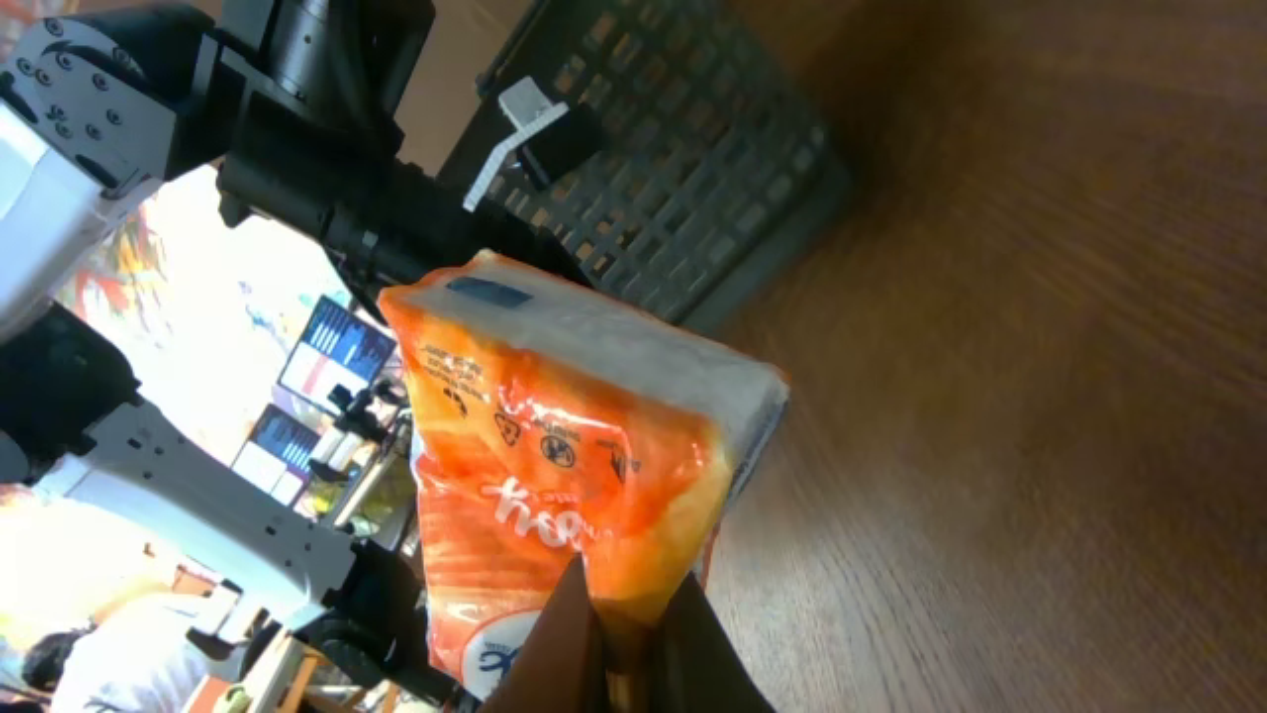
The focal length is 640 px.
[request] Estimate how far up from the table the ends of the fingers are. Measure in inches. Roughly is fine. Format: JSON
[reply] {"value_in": 7}
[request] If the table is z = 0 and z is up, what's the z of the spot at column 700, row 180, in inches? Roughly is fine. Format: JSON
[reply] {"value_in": 4}
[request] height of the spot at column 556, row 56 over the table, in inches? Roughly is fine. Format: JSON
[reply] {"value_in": 10}
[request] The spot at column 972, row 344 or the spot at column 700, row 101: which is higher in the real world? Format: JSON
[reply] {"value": "spot at column 700, row 101"}
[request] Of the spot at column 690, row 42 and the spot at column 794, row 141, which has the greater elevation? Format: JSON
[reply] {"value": "spot at column 690, row 42"}
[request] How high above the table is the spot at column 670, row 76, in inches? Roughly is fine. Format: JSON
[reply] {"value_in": 7}
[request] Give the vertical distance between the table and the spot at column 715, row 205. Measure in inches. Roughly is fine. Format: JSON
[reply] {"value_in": 3}
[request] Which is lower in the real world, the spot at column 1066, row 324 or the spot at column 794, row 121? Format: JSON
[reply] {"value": "spot at column 1066, row 324"}
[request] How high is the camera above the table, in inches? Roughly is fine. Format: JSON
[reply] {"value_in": 9}
